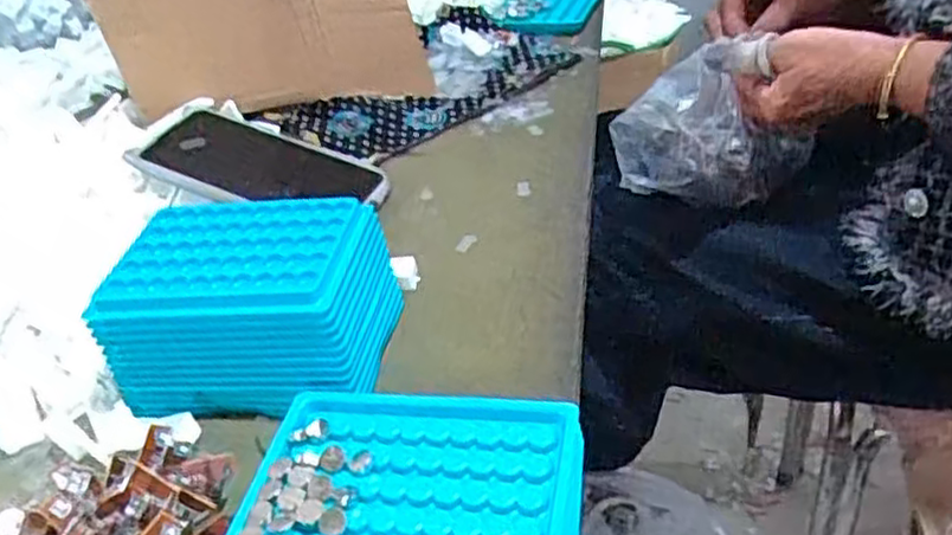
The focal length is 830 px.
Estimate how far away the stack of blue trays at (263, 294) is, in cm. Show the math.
Edge pixels: (85, 308), (404, 306)
Actual size across the line of sight ≈ 17.0 cm
Size in pixels = √((404 - 85)² + (308 - 306)²) = 319 px
Depth = focal length × actual size / size in pixels = 830 × 17.0 / 319 = 44.2 cm
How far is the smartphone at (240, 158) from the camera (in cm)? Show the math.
Edge pixels: (157, 136), (379, 207)
Actual size across the line of sight ≈ 16.7 cm
Size in pixels = √((379 - 157)² + (207 - 136)²) = 233 px
Depth = focal length × actual size / size in pixels = 830 × 16.7 / 233 = 59.5 cm
